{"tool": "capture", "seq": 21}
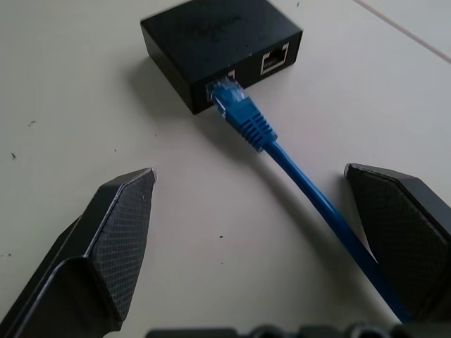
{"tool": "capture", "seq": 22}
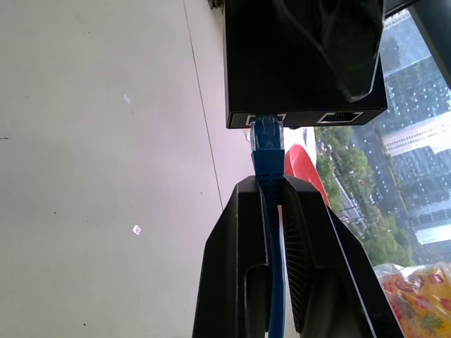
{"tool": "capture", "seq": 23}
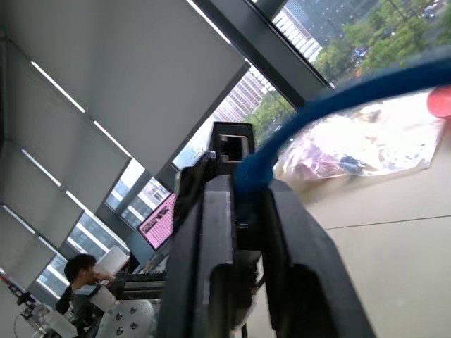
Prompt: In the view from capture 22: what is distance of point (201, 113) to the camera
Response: 32.1 cm

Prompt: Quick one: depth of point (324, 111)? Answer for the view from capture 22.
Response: 8.6 cm

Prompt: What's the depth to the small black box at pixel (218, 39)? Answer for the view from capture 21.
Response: 11.9 cm

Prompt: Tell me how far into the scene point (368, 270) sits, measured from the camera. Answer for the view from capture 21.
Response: 8.1 cm

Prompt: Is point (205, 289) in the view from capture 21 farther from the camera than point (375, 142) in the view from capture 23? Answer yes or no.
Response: no

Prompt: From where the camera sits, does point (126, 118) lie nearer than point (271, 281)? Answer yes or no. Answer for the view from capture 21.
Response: no

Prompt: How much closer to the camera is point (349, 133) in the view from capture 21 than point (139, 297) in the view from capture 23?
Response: 5.2 cm

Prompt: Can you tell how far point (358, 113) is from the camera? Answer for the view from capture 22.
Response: 8.8 cm

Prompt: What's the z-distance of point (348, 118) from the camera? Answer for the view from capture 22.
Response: 9.2 cm

